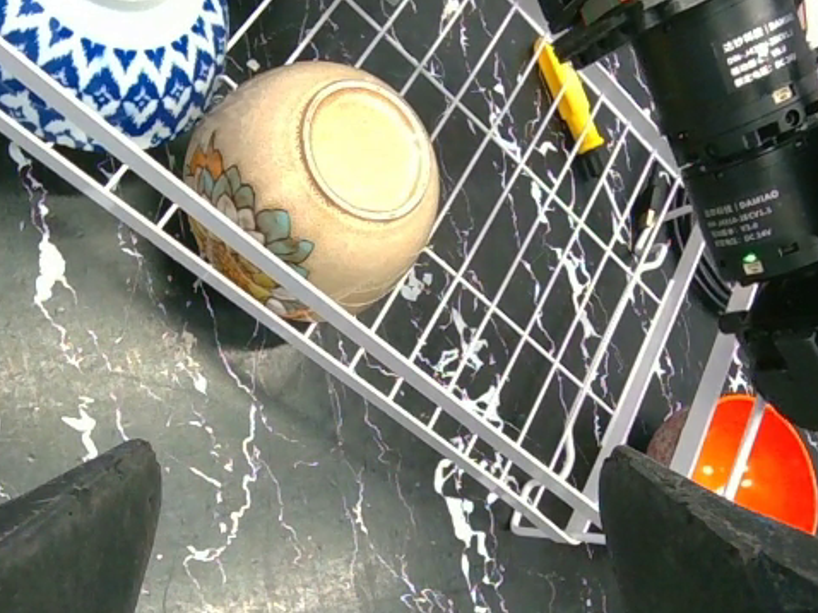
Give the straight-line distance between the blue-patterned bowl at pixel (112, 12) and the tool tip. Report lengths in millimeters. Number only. 205
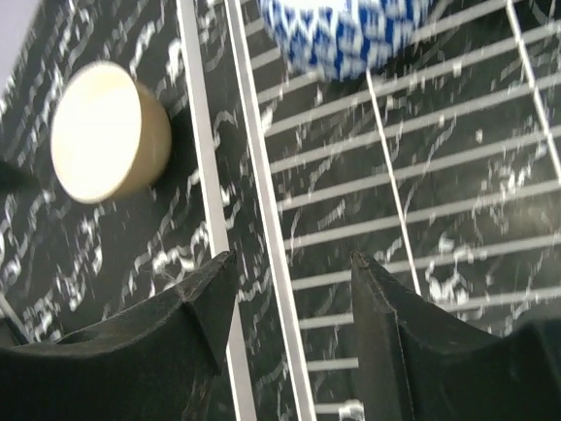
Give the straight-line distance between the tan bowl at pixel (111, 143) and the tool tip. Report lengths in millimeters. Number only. 301
